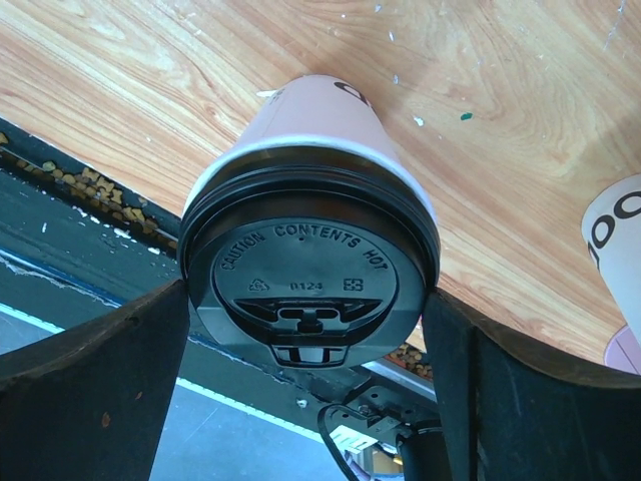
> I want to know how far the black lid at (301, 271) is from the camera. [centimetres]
About 12.7 cm.
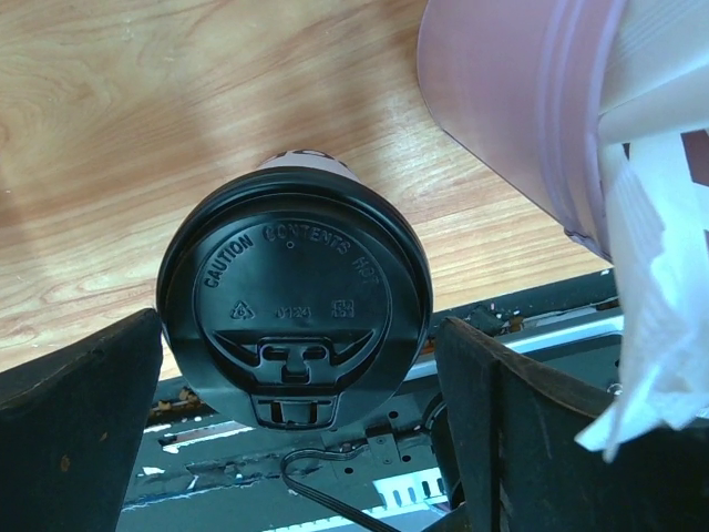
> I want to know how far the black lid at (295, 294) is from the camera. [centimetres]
About 13.6 cm.
